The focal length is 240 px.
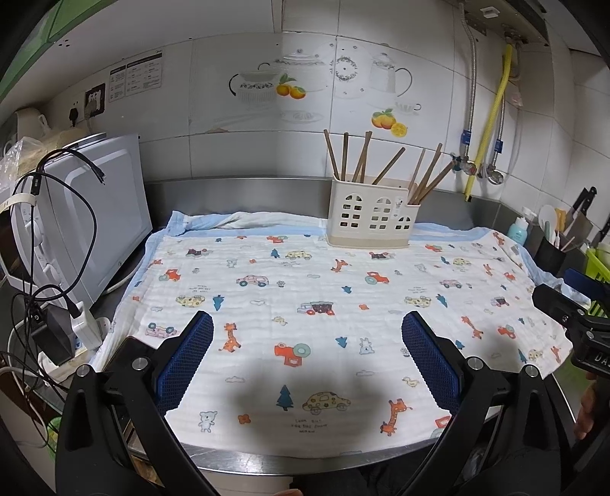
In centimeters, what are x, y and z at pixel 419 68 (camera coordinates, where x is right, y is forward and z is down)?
(28.0, 41.0, -44.5)

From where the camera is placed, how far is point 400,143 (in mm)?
520

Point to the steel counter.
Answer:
(305, 465)

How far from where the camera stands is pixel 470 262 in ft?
1.546

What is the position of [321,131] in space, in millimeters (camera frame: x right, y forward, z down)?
(32, 493, -264)

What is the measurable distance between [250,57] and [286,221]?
1.303 ft

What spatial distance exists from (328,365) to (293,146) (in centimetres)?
45.1

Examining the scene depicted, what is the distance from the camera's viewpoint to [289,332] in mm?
299

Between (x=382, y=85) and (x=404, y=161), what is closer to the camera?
(x=382, y=85)

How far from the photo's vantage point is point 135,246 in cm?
41.2

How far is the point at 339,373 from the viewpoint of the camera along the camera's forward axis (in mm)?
249

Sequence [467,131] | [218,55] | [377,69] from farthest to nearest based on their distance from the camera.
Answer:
[467,131] → [377,69] → [218,55]

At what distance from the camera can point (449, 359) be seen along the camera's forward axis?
2.62 inches

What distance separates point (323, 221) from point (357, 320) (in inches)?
11.71

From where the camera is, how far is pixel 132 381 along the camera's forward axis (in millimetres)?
51

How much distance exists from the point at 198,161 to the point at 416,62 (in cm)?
59.4

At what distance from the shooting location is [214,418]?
0.600ft

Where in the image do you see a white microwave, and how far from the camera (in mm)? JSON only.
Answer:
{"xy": [117, 203], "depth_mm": 333}

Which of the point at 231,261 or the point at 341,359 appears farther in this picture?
the point at 231,261
